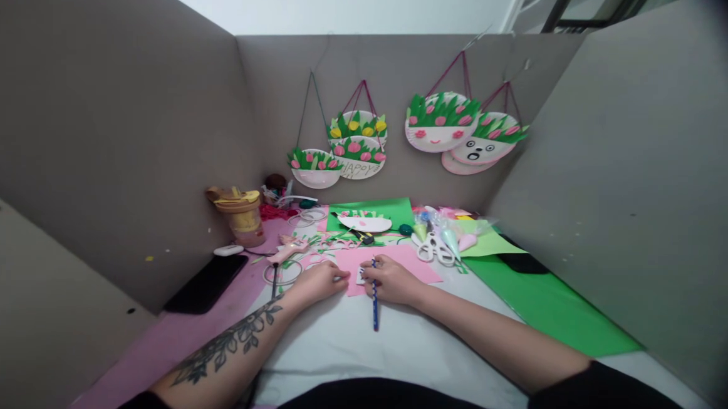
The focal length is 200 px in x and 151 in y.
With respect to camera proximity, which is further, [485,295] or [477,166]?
[477,166]

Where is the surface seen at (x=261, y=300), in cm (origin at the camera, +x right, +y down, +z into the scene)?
(-19.1, 23.8, 33.7)

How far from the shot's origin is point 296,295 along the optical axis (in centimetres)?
29.4

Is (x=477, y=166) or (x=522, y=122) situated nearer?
(x=522, y=122)

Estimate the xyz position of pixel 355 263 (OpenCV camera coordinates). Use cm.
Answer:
(-2.3, 18.6, 46.1)

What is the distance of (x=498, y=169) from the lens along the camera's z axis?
0.679 metres

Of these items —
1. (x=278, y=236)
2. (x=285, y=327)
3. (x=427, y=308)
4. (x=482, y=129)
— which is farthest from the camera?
(x=482, y=129)

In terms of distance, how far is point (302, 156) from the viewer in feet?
2.034

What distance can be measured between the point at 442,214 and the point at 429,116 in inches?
14.57

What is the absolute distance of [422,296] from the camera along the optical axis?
13.04 inches

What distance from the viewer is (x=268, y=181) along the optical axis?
65.3 cm

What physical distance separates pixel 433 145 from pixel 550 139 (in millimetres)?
272

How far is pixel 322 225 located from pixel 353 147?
0.332m

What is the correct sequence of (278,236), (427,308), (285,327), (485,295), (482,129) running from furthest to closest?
(482,129), (278,236), (485,295), (427,308), (285,327)

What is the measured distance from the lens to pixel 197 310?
11.93 inches

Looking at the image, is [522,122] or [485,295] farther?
[522,122]

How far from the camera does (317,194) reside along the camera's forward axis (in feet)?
2.372

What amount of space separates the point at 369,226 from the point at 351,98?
46.3 centimetres

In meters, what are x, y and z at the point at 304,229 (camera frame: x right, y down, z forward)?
(-0.180, 0.103, 0.576)

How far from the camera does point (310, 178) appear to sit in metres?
0.664

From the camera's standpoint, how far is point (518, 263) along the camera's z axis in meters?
0.520

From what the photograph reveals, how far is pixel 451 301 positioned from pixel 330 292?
0.658 ft

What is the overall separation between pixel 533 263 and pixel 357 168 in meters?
0.565
